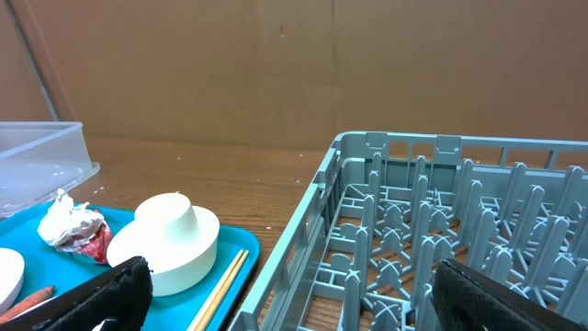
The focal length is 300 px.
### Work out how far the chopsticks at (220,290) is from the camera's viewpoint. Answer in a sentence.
From the viewpoint of this photo, the chopsticks at (220,290) is 31 cm away.

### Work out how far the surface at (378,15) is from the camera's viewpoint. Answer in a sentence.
From the viewpoint of this photo, the surface at (378,15) is 51 cm away.

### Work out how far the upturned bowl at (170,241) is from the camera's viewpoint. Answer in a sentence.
From the viewpoint of this photo, the upturned bowl at (170,241) is 31 cm away.

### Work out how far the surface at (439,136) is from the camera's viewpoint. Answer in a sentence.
From the viewpoint of this photo, the surface at (439,136) is 40 cm away.

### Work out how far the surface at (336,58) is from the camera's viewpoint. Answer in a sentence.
From the viewpoint of this photo, the surface at (336,58) is 56 cm away.

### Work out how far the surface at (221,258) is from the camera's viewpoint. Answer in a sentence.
From the viewpoint of this photo, the surface at (221,258) is 36 cm away.

